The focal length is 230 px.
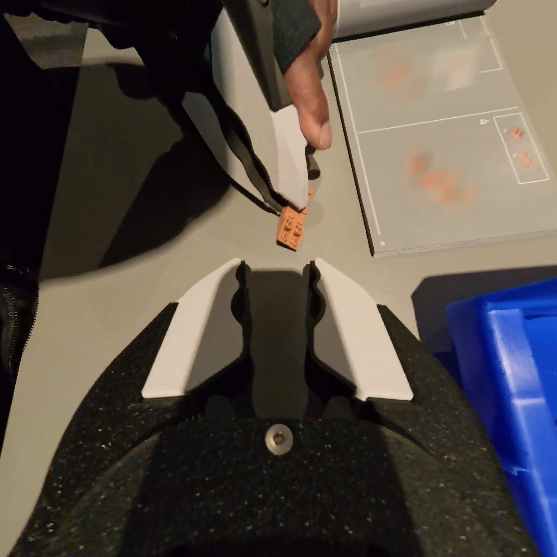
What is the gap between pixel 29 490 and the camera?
0.462ft

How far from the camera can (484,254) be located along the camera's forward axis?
0.494 ft

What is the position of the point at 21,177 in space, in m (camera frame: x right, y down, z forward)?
(-0.183, -0.072, 0.166)

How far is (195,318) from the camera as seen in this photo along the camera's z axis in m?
0.085

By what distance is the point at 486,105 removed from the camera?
0.171 meters

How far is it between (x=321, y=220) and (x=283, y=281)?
0.051 meters

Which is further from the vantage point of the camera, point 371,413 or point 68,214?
point 68,214

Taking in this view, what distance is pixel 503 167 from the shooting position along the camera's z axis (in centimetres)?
15.9

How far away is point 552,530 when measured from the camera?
79 mm

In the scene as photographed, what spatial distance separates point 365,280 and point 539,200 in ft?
0.409

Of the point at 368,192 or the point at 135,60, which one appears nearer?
the point at 368,192

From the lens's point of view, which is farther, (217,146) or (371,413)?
(217,146)

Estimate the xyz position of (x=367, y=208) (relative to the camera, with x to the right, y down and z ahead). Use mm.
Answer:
(61, -48, 160)

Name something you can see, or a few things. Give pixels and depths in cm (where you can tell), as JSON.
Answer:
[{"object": "grey table", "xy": [150, 286], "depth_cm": 16.4}, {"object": "blue bin", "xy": [497, 376], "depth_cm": 9.2}, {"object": "open instruction booklet", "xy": [452, 135]}]

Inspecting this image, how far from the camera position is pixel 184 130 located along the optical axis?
0.628 ft

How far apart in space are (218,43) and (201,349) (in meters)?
0.132

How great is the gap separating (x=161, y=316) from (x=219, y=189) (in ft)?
0.401

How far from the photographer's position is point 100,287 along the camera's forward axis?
0.547 ft
